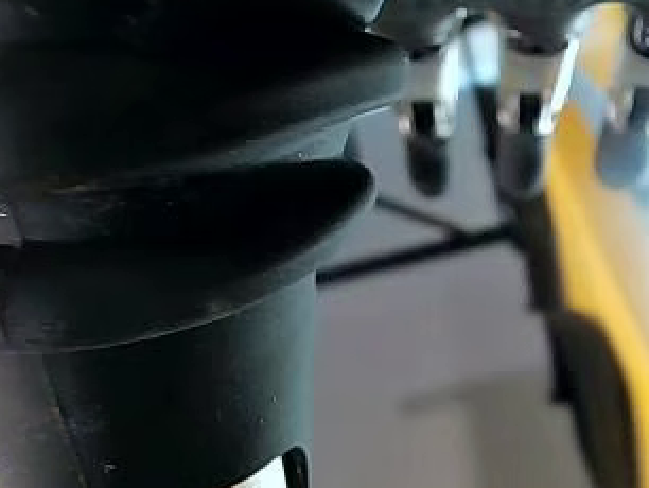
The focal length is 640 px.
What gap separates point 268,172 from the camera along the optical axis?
6.4 cm

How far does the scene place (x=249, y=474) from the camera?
7.7cm

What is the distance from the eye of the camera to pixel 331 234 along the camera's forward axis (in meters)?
0.07

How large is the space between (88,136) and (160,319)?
17 mm

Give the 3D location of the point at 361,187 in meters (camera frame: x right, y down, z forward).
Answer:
(0.004, -0.006, 0.072)

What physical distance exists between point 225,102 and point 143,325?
0.02 m

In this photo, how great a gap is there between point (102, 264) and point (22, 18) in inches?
0.78

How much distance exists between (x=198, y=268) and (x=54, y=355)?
0.052 feet

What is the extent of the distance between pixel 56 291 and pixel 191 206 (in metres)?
0.01

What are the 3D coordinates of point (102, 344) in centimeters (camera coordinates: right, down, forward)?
(-1.9, 0.9, 6.1)

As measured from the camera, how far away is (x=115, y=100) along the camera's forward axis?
0.05 m

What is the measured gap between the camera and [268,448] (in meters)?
0.08

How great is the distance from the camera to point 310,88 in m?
0.06

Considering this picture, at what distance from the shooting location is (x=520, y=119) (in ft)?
0.58

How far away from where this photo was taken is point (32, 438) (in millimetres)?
69

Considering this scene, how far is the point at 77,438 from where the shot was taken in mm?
68

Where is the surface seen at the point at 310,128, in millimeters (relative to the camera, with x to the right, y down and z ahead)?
(-1, -12, 65)
